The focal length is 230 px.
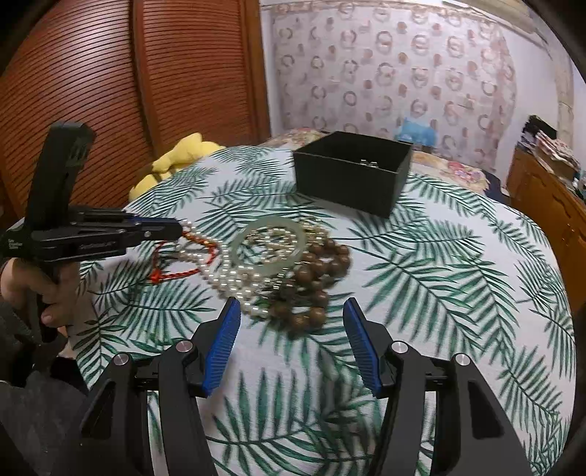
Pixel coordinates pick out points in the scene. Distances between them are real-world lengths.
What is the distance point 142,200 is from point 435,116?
2.145m

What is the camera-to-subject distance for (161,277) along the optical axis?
19.9 centimetres

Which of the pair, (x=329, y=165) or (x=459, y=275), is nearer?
(x=459, y=275)

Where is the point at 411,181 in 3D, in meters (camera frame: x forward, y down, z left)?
(0.300, -0.100, -0.183)

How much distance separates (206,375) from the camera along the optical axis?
0.213 feet

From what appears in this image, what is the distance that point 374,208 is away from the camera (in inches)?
9.30

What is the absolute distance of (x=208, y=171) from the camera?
0.387m

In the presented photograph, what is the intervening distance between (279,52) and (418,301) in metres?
2.511

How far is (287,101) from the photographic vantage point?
2.008m

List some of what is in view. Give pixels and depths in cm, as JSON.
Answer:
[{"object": "wooden beads", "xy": [315, 289], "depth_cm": 16.3}, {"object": "pearls", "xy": [227, 275], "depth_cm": 19.3}]

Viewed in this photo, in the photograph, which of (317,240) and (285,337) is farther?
(317,240)

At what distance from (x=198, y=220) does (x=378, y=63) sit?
209.1 centimetres

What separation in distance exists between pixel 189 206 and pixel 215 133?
0.997 meters

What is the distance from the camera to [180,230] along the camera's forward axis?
0.666 feet

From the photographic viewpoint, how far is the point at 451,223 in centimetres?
22.2

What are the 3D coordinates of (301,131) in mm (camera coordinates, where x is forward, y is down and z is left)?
(1411, -798, -66)

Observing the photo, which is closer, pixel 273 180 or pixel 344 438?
pixel 344 438

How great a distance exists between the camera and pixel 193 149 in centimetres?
66.3
